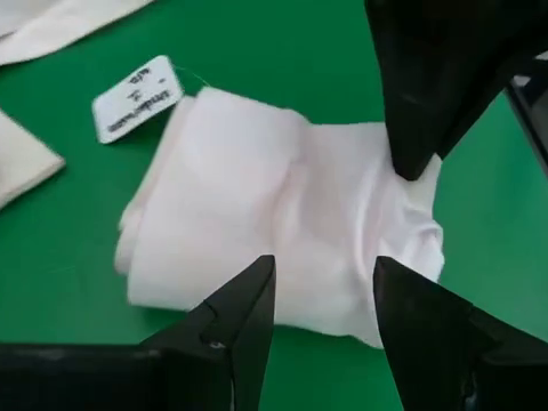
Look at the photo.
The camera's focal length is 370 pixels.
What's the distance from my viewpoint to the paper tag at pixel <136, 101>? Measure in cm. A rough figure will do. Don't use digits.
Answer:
nineteen centimetres
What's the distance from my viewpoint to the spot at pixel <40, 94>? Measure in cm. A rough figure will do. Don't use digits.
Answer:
twenty centimetres
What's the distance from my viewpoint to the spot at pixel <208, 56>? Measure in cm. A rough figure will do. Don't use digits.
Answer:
twenty-four centimetres
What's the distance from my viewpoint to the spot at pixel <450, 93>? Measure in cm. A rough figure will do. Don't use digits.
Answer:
twelve centimetres
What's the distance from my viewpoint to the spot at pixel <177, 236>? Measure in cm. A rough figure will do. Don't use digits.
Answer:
fourteen centimetres
